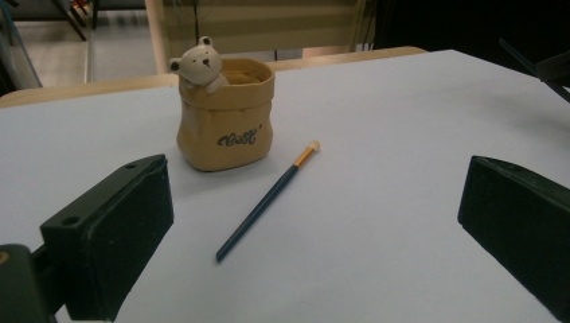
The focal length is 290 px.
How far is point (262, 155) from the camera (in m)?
0.27
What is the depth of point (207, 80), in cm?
20.0
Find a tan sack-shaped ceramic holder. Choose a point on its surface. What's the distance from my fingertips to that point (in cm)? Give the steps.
Where the fingertips would meet: at (310, 166), depth: about 11.2 cm
Tan sack-shaped ceramic holder: at (226, 115), depth: about 22.1 cm
Forward = object depth - fingertip depth = 22.1 - 11.2 = 10.9 cm
Right of the fingertips: about -5.4 cm
Down from the fingertips: about -3.7 cm
Straight-line distance = sqrt(forward^2 + right^2 + down^2) = sqrt(10.9^2 + (-5.4)^2 + (-3.7)^2) = 12.7 cm
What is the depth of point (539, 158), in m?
0.31
